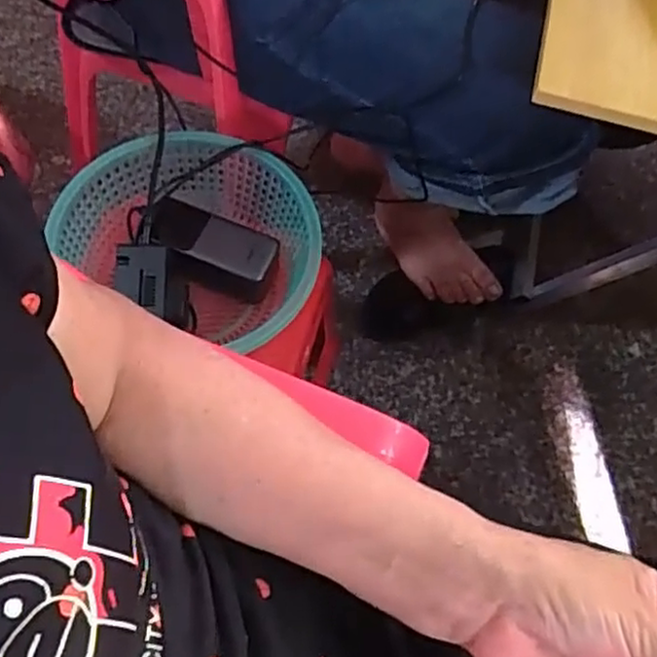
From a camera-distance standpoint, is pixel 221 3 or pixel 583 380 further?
pixel 583 380

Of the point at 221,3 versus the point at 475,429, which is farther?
the point at 475,429

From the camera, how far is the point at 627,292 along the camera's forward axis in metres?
1.039

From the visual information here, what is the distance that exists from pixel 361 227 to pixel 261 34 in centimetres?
48.2

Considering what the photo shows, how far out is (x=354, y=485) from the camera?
1.070 ft

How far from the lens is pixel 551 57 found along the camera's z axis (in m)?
0.497

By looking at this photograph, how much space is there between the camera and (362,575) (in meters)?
0.333

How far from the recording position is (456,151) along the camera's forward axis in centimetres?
64.0

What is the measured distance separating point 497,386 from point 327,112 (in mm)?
476

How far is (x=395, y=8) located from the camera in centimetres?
59.9

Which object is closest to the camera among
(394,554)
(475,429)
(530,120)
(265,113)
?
(394,554)

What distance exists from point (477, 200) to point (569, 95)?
0.767 ft

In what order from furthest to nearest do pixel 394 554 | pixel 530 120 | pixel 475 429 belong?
pixel 475 429 > pixel 530 120 > pixel 394 554

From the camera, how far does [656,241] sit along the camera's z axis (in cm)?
79.9

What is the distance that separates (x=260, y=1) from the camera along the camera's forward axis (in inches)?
23.50

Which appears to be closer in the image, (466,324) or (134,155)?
(134,155)

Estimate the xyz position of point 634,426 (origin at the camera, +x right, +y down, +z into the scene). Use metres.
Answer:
(0.414, 0.127, 0.965)

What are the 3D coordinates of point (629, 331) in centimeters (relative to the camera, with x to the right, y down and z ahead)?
(43.7, -0.2, 102.3)

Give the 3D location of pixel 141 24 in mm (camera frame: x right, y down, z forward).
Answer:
(-193, -315, 680)

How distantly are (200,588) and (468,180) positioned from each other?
47.8 centimetres

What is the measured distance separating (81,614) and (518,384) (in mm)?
831

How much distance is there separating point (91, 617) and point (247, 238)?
47.4cm

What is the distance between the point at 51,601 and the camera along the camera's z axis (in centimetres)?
20.3
